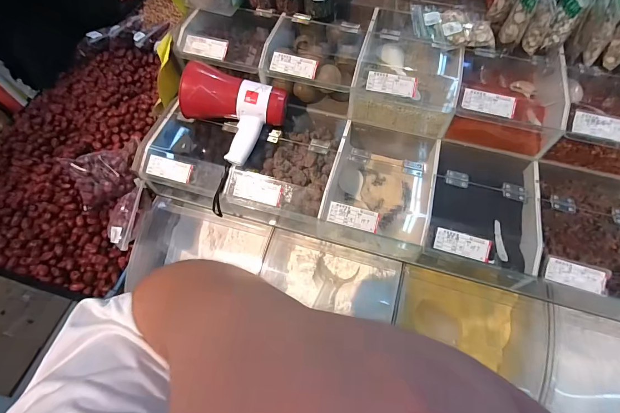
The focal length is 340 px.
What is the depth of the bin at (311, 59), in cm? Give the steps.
Endpoints: (262, 50), (354, 72)
Actual size ≈ 21.3 cm
Size in the image = √((354 - 262)² + (72 - 50)²) = 95 px
Depth = focal length · actual size / size in the image = 340 · 21.3 / 95 = 76.2 cm
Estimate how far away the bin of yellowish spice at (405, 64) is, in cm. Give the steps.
Endpoints: (420, 7), (393, 131)
Actual size ≈ 27.5 cm
Size in the image = √((420 - 393)² + (131 - 7)²) = 127 px
Depth = focal length · actual size / size in the image = 340 · 27.5 / 127 = 73.6 cm
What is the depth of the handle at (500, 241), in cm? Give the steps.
Endpoints: (494, 220), (504, 262)
Actual size ≈ 8.4 cm
Size in the image = √((504 - 494)² + (262 - 220)²) = 43 px
Depth = focal length · actual size / size in the image = 340 · 8.4 / 43 = 66.4 cm
